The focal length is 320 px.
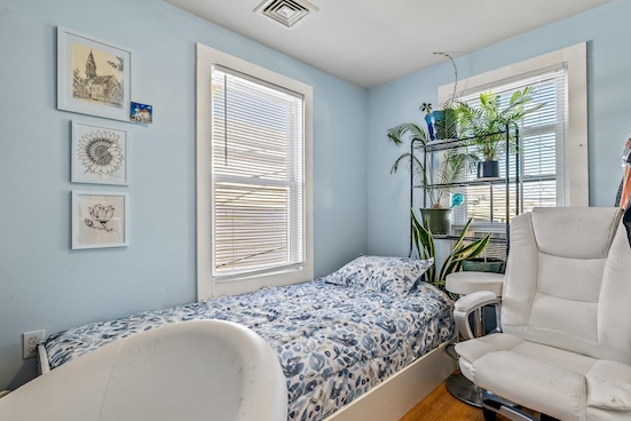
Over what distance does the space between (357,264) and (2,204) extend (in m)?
2.24

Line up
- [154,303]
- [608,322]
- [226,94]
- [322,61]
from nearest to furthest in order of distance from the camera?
1. [608,322]
2. [154,303]
3. [226,94]
4. [322,61]

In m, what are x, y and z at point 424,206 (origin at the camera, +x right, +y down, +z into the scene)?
(1.00, -0.03, 2.90)

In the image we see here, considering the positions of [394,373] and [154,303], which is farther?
[154,303]

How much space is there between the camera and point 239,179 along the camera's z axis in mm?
2478

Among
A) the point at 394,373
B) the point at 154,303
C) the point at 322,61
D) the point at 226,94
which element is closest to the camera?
the point at 394,373

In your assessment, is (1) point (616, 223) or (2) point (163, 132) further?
(2) point (163, 132)

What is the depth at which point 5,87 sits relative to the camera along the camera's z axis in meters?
1.60

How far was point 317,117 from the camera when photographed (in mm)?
2991

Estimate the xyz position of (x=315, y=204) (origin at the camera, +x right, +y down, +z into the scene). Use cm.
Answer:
(1, -6, 294)

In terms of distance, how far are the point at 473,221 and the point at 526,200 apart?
412 mm

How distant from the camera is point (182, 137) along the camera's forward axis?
2.18 m

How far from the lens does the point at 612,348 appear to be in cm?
136

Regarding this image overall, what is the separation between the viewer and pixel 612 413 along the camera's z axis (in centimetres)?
102

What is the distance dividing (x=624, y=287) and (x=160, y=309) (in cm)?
244

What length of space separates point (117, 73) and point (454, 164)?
2445 mm

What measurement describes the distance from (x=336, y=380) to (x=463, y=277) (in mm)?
1100

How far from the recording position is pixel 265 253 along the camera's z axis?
2.63m

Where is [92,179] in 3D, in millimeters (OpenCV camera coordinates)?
(-1221, -171, 1812)

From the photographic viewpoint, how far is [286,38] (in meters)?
2.50

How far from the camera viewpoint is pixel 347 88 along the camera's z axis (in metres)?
3.27

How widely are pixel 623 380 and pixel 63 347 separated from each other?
228 centimetres
